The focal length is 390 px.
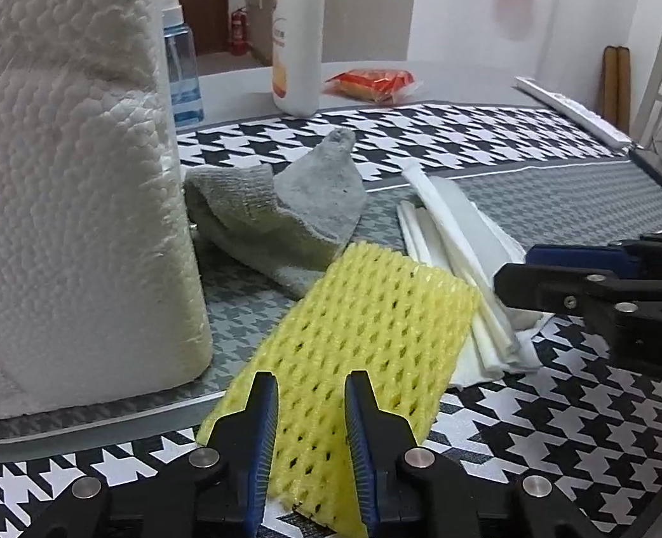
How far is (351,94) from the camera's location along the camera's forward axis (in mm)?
359

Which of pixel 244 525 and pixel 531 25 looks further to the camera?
pixel 531 25

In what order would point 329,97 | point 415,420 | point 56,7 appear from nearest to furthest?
point 56,7 < point 415,420 < point 329,97

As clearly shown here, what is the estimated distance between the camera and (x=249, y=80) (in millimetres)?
386

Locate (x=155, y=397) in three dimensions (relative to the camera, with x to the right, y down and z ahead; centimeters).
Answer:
(-6.7, 4.9, 13.3)

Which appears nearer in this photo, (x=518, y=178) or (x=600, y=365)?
(x=600, y=365)

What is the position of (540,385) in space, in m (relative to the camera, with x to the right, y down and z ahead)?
(0.092, 0.050, 0.148)

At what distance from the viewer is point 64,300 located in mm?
88

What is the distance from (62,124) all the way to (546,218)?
0.270 m

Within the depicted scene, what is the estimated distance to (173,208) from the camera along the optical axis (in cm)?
9.1

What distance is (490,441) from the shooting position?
13.0cm

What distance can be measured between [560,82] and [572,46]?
0.214m

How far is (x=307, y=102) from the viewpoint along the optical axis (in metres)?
0.308

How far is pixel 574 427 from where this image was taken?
5.26 inches

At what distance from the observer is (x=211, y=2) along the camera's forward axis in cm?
285.6

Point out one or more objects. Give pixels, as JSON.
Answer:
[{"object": "yellow foam net", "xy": [358, 336]}]

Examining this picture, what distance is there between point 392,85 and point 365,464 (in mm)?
343

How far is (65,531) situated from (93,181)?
0.073 meters
